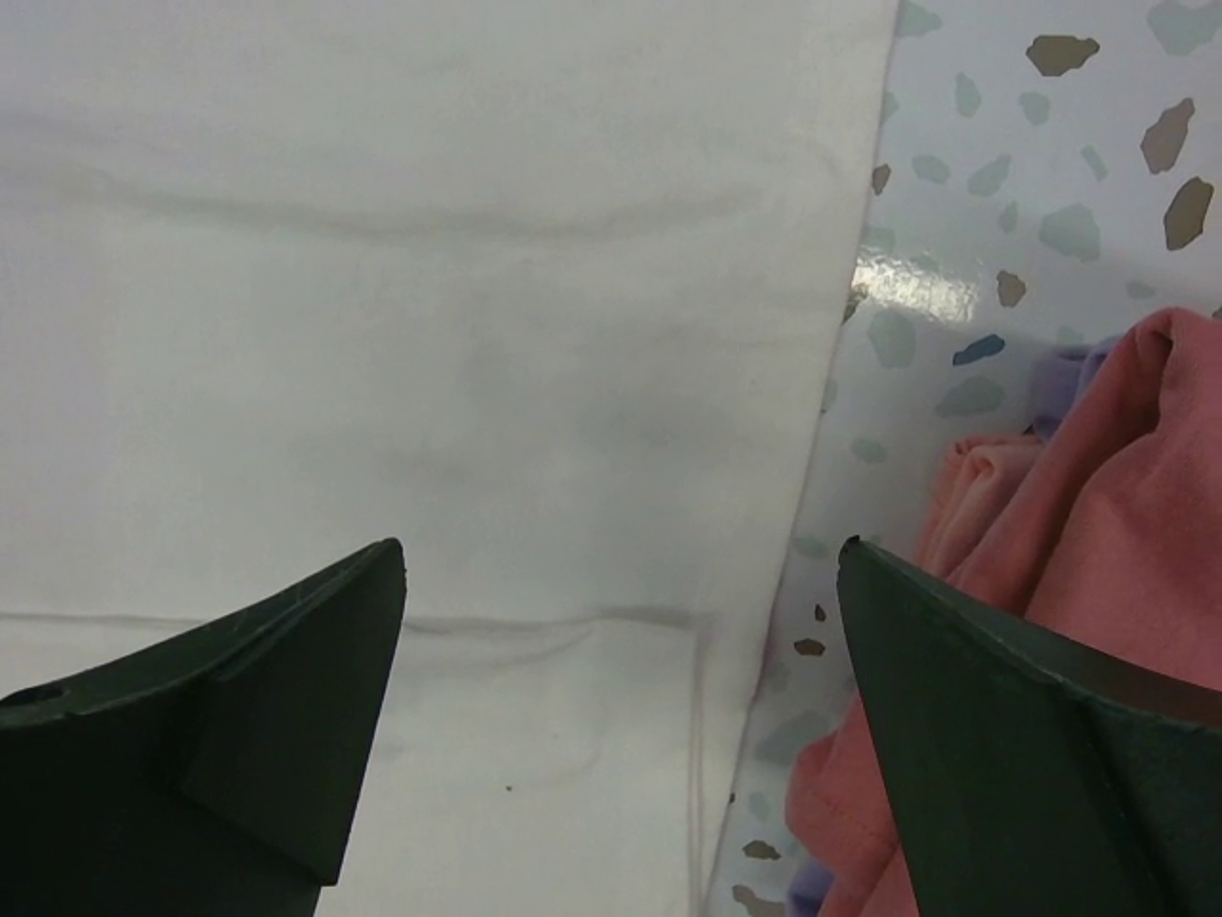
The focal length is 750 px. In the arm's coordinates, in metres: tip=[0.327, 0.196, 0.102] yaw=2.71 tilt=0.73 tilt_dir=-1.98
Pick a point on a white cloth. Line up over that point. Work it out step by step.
White cloth: at (468, 277)
Spot straight below the gripper: (629, 484)
Gap right in the picture ≈ -0.048 m
Gap up in the picture ≈ 0.063 m
Picture right, in the arm's axes = (cos(yaw), sin(yaw)) = (cos(2.71), sin(2.71)) = (-0.908, 0.418)
Picture up, in the arm's axes = (-sin(yaw), cos(yaw)) = (-0.418, -0.908)
Move = gap right * picture right + gap up * picture up = -0.048 * (-0.908, 0.418) + 0.063 * (-0.418, -0.908) = (0.017, -0.077) m
Goal = tip + move = (0.327, 0.196) + (0.017, -0.077) = (0.344, 0.119) m
Length of the move = sqrt(0.017^2 + (-0.077)^2) = 0.079 m
Lined up already (within 0.02 m)? 0.079 >= 0.02, so no
